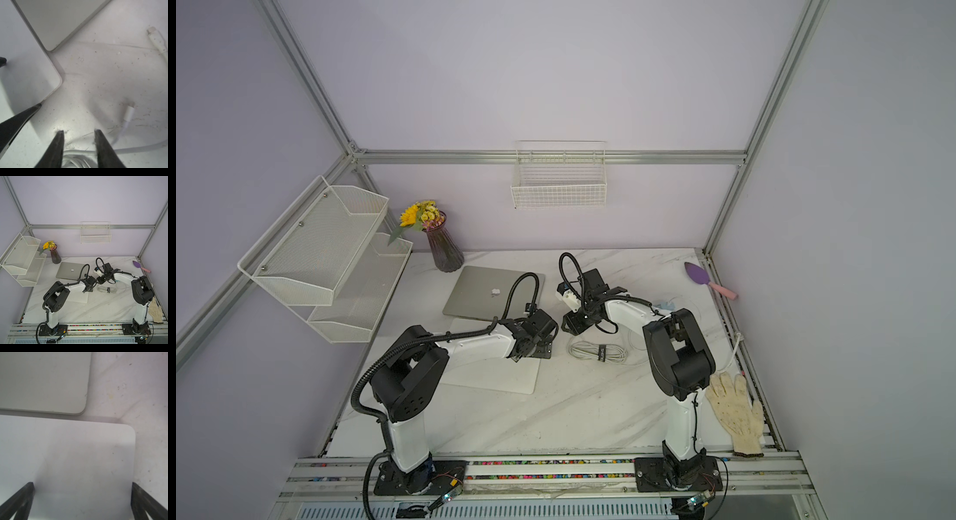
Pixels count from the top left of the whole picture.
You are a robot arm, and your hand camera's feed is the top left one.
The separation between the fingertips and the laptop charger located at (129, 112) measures 7.4 centimetres.
